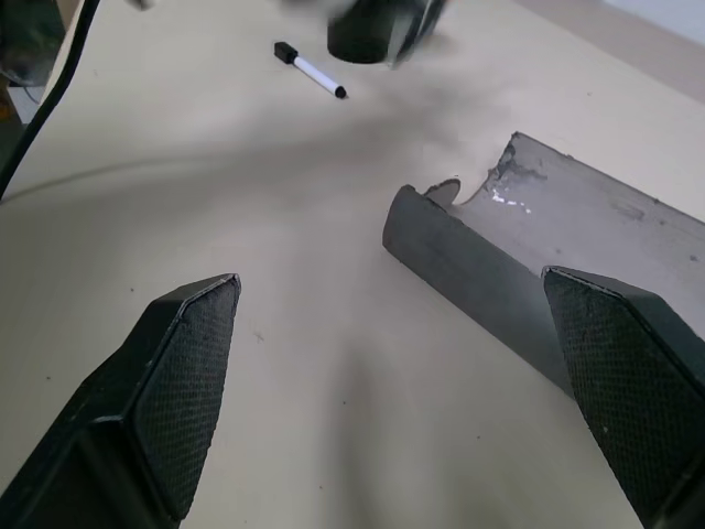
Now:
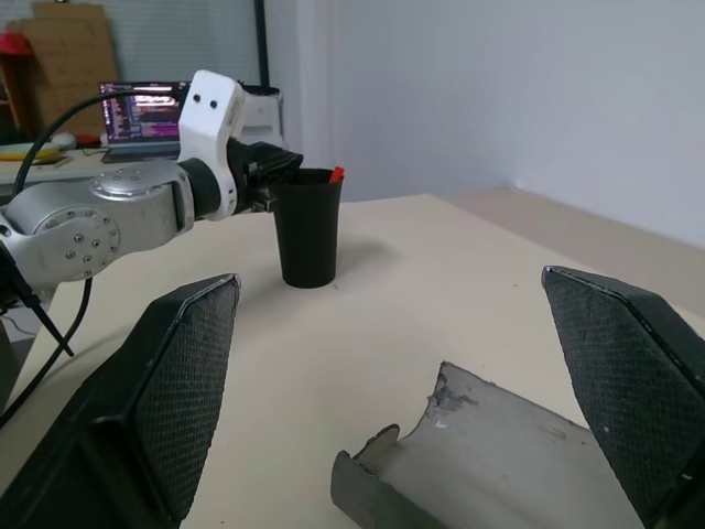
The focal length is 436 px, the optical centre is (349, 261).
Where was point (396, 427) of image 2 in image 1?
[457, 183]
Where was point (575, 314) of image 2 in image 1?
on the gripper
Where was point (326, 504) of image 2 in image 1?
[375, 246]
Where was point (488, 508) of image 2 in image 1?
[541, 272]
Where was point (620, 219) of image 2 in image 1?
out of view
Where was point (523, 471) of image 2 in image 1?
[580, 248]
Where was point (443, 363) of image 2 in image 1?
[515, 133]
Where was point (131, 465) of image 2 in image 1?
on the gripper
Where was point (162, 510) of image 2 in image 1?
on the gripper
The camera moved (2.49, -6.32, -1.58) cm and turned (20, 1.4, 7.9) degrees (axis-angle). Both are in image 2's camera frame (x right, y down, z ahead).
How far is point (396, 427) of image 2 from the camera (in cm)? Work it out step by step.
Same point in image 1: (457, 183)
Lens distortion: small
With the camera's turn undone = (457, 183) rotated by (-20, -1.4, -7.9) degrees = (444, 323)
Parallax in y = 323 - 427 = -104 px
Pixels from centre = 323 - 261 = 62 px
Depth = (focal length * move down - pixels from centre * move ahead) / parallax = (436 * (-6.32) - 62 * (-1.58)) / (-104) = (-2755.52 - (-97.96)) / (-104) = -2657.56 / (-104) = 25.6 cm
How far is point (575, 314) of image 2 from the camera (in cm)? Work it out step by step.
Same point in image 1: it moves with the camera, so can't triangulate
Depth by eye: about 8.5 cm
